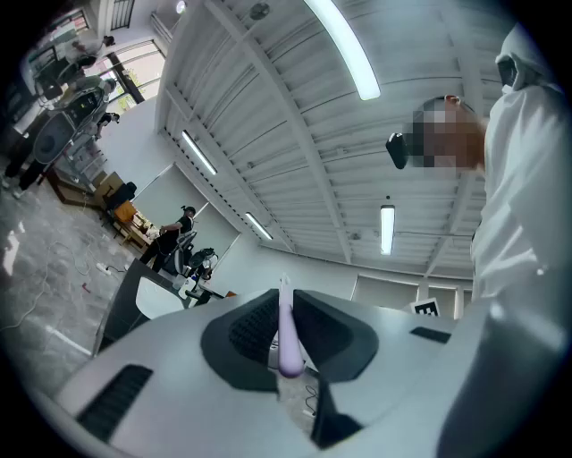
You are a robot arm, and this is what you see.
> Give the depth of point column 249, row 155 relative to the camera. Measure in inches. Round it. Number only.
94
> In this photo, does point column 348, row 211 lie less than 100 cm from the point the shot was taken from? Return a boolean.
false
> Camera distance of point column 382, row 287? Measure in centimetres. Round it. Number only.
282
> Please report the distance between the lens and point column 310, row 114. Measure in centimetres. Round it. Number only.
137
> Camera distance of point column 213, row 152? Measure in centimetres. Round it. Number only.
252
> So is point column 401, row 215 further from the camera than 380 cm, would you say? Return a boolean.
false
